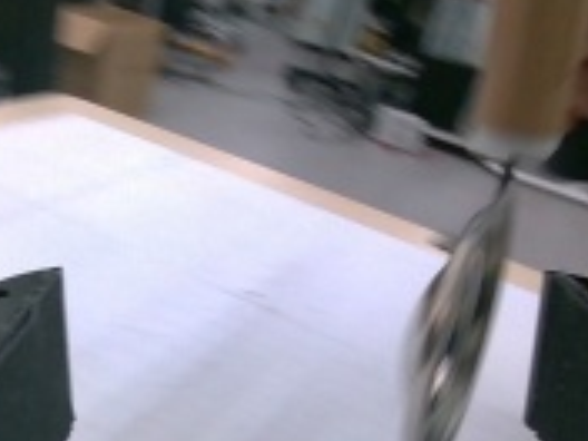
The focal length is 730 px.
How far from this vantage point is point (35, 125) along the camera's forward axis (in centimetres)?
64.1

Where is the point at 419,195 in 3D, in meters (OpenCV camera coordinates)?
(0.484, -0.093, 2.925)

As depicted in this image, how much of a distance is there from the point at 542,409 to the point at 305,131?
3308mm

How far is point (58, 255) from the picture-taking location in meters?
0.436

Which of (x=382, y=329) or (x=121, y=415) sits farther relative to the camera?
(x=382, y=329)

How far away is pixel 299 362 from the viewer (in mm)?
394

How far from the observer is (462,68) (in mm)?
3690

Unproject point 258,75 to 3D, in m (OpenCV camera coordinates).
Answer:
(-0.205, -0.798, 4.105)

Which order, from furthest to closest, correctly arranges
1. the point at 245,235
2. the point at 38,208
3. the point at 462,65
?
the point at 462,65
the point at 245,235
the point at 38,208

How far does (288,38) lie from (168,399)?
4.110 metres

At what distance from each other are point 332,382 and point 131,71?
264.6 centimetres

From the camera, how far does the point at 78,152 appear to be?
603 millimetres

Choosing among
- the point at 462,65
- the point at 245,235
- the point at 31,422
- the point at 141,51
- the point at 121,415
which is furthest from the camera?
the point at 462,65

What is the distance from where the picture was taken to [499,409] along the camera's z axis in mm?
401

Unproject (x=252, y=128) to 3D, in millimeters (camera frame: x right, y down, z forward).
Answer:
(-192, -399, 3242)

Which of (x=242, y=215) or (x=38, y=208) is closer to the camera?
(x=38, y=208)

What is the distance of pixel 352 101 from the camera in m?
3.839

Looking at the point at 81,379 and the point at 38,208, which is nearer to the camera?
the point at 81,379

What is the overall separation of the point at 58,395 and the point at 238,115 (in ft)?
10.921

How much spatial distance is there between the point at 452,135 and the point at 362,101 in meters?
0.486

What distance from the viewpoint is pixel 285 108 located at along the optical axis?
12.074 ft

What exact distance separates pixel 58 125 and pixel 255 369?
37.9cm

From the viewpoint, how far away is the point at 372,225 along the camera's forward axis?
0.641 m
